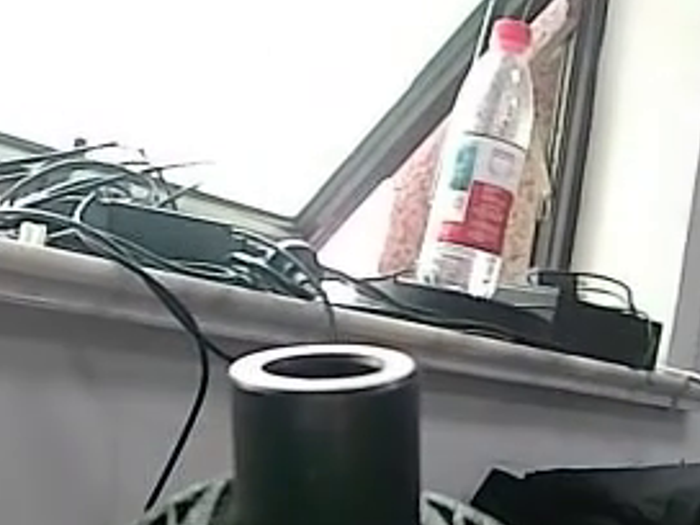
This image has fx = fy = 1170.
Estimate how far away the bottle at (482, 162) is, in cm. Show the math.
True size ≈ 24.4 cm
Endpoints: (455, 289), (513, 18)
Apparent size = √((513 - 455)² + (289 - 18)²) = 277 px
Distance = focal length · true size / apparent size = 1170 · 24.4 / 277 = 103.1 cm
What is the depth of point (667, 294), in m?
1.24
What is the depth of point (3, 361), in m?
0.60
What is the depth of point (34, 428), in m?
0.62
